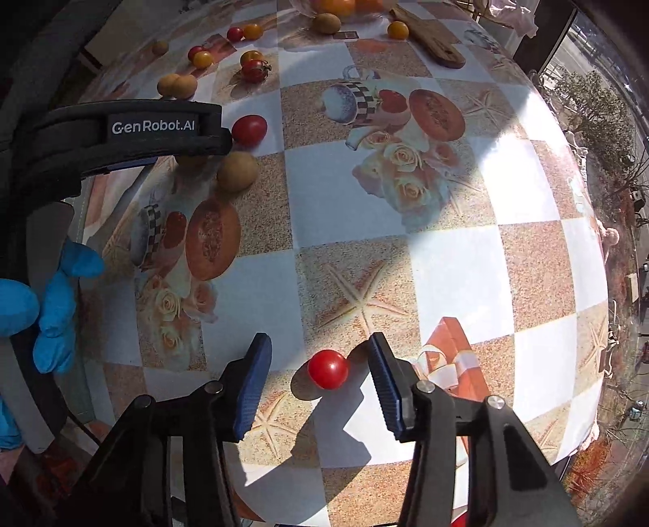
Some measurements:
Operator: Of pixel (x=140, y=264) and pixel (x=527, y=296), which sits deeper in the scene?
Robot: pixel (x=140, y=264)
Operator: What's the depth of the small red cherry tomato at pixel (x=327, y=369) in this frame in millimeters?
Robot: 111
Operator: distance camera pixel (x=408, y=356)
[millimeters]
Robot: 121
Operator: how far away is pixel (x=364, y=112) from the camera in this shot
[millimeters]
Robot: 140
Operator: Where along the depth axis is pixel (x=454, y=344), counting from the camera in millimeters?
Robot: 118
